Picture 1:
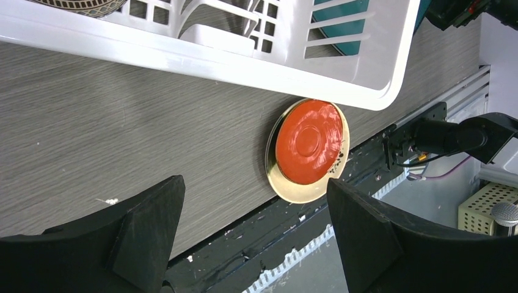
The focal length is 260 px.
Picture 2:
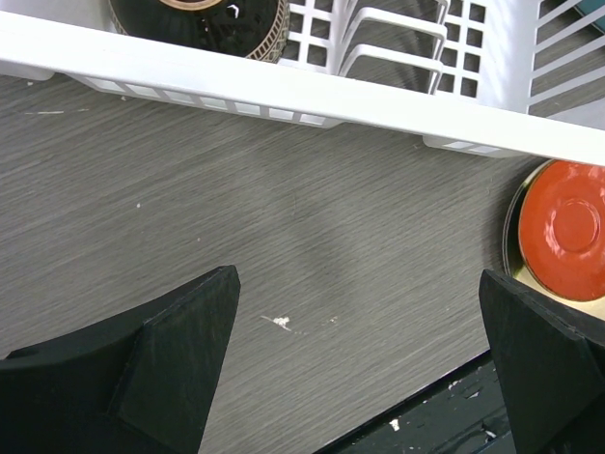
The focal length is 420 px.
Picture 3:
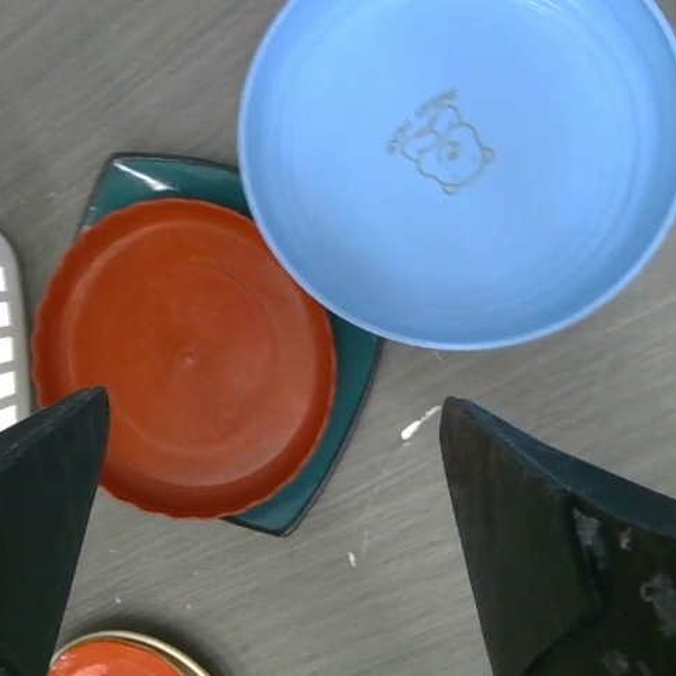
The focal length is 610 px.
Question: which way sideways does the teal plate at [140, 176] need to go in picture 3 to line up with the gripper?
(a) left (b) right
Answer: (b) right

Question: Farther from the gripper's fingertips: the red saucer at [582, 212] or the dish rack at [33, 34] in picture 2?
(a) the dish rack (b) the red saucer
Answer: (b) the red saucer

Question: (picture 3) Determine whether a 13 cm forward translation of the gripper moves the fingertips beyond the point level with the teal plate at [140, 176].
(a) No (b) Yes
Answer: (a) No

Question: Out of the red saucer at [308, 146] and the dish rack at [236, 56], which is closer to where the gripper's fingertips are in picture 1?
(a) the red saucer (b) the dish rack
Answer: (b) the dish rack

